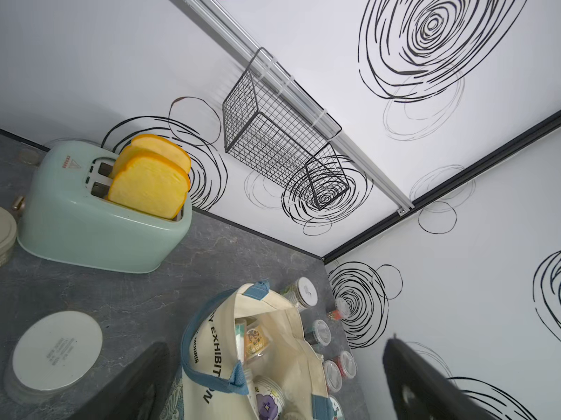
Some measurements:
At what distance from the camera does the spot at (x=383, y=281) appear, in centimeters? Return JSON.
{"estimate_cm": 90.8}
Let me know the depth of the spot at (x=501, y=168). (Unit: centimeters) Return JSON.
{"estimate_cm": 76.2}
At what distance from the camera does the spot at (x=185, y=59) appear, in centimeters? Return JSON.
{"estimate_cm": 45.1}
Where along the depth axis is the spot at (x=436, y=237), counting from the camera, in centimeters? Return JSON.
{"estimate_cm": 83.0}
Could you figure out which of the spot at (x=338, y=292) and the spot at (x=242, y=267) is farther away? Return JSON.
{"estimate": "spot at (x=338, y=292)"}
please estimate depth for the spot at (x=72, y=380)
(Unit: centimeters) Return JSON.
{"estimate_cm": 27.1}
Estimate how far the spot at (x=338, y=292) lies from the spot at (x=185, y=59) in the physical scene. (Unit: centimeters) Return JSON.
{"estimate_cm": 94.5}
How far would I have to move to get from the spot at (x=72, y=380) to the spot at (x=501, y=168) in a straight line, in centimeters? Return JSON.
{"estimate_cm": 111.1}
